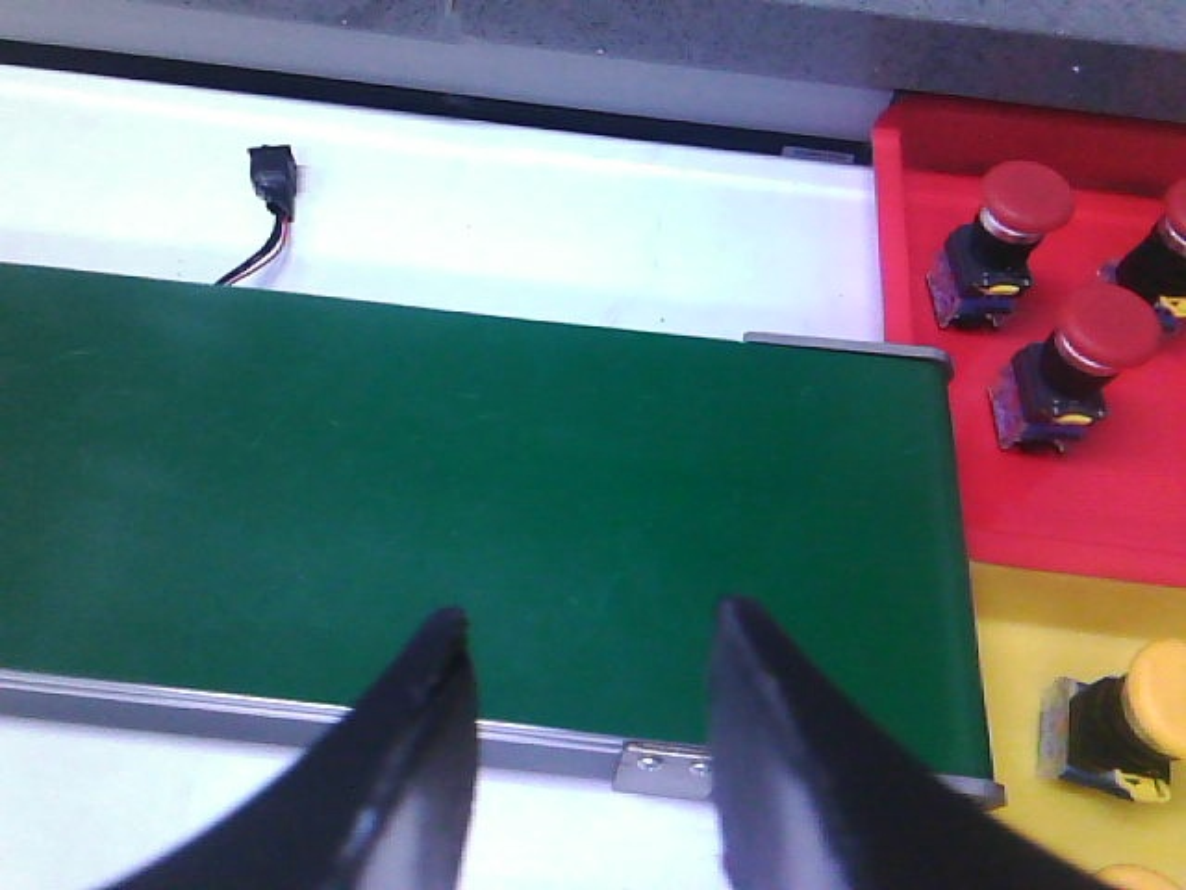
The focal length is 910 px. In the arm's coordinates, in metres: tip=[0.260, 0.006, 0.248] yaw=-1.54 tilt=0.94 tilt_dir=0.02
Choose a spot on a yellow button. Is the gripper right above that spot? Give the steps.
Yellow button: pixel (1138, 722)
Where the gripper would land: (597, 867)
Offset right in the image ≈ 0.163 m
Offset up in the image ≈ 0.039 m
Image right, in the arm's axes = (cos(yaw), sin(yaw)) = (cos(-1.54), sin(-1.54)) = (0.031, -1.000)
Image up, in the arm's axes = (-sin(yaw), cos(yaw)) = (1.000, 0.031)
Move = offset right × image right + offset up × image up = 0.163 × (0.031, -1.000) + 0.039 × (1.000, 0.031) = (0.044, -0.162) m
New position = tip + move = (0.260, 0.006) + (0.044, -0.162) = (0.304, -0.156) m
Length of the move = √(0.044² + (-0.162)²) = 0.168 m
Lined up (within 0.02 m)? 0.168 ≥ 0.02, so no
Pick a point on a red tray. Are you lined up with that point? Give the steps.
Red tray: pixel (1075, 503)
Where the gripper would land: (597, 867)
Offset right in the image ≈ 0.204 m
Offset up in the image ≈ 0.146 m
Image right, in the arm's axes = (cos(yaw), sin(yaw)) = (cos(-1.54), sin(-1.54)) = (0.031, -1.000)
Image up, in the arm's axes = (-sin(yaw), cos(yaw)) = (1.000, 0.031)
Move = offset right × image right + offset up × image up = 0.204 × (0.031, -1.000) + 0.146 × (1.000, 0.031) = (0.152, -0.199) m
New position = tip + move = (0.260, 0.006) + (0.152, -0.199) = (0.412, -0.193) m
Length of the move = √(0.152² + (-0.199)²) = 0.250 m
Lined up (within 0.02 m)? 0.250 ≥ 0.02, so no
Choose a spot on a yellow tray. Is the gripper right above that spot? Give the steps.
Yellow tray: pixel (1038, 649)
Where the gripper would land: (597, 867)
Offset right in the image ≈ 0.173 m
Offset up in the image ≈ 0.085 m
Image right, in the arm's axes = (cos(yaw), sin(yaw)) = (cos(-1.54), sin(-1.54)) = (0.031, -1.000)
Image up, in the arm's axes = (-sin(yaw), cos(yaw)) = (1.000, 0.031)
Move = offset right × image right + offset up × image up = 0.173 × (0.031, -1.000) + 0.085 × (1.000, 0.031) = (0.090, -0.170) m
New position = tip + move = (0.260, 0.006) + (0.090, -0.170) = (0.350, -0.164) m
Length of the move = √(0.090² + (-0.170)²) = 0.192 m
Lined up (within 0.02 m)? 0.192 ≥ 0.02, so no
